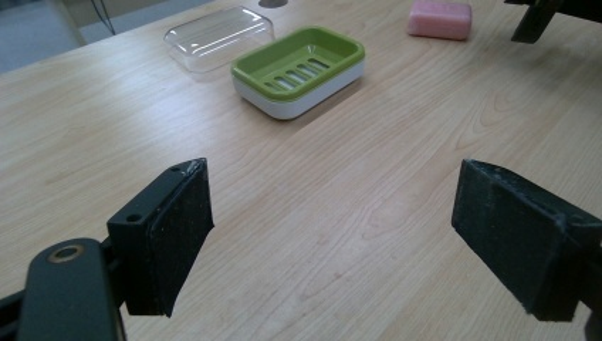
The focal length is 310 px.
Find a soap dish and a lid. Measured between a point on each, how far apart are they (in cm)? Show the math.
Soap dish: pixel (298, 67), depth ≈ 35.6 cm
Lid: pixel (219, 37), depth ≈ 39.8 cm
Offset in the image plane ≈ 11.6 cm
Depth offset = 39.8 - 35.6 = 4.2 cm
Distance = √(offset in the image plane² + depth offset²) = √(11.6² + 4.2²) = 12.3 cm
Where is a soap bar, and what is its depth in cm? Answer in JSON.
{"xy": [440, 19], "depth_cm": 38.4}
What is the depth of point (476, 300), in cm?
19.1
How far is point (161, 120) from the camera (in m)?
0.32
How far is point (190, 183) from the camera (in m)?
0.09
